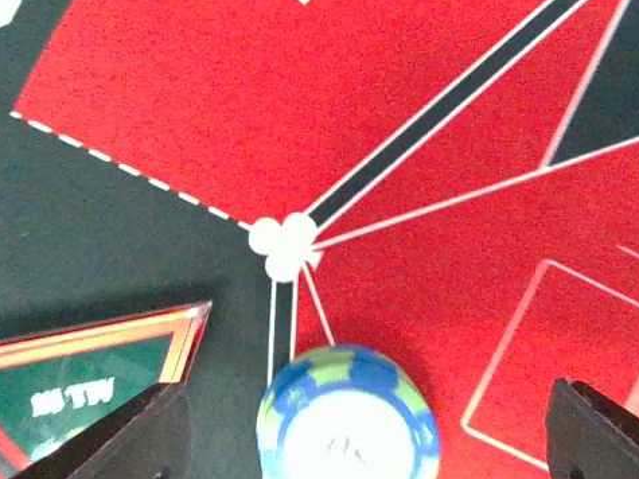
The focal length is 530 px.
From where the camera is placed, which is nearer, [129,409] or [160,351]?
[129,409]

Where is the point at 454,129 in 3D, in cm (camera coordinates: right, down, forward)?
(3.1, -2.5, 11.9)

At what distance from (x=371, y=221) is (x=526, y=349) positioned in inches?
1.87

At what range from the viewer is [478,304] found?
0.12 metres

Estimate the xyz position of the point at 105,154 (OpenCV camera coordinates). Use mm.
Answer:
(-49, -20, 125)

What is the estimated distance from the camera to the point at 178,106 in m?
0.12

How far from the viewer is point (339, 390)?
0.11m

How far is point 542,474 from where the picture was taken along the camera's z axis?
12.3 cm

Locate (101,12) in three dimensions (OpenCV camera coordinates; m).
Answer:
(-0.050, -0.052, 0.122)

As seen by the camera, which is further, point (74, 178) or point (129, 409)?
point (74, 178)

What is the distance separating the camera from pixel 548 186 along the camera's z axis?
11.8 cm

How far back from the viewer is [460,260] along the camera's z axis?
0.12 meters

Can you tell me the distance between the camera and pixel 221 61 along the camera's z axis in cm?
12.1

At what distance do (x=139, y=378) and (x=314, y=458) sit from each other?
4.4 cm

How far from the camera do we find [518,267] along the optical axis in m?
0.12

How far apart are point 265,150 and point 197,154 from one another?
0.052 feet

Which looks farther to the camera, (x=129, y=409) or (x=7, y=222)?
(x=7, y=222)

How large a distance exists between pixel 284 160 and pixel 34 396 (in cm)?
7.9

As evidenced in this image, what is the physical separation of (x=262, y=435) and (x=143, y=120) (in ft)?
0.25

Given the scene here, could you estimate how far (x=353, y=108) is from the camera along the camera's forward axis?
0.12 meters

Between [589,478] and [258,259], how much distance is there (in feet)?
0.26
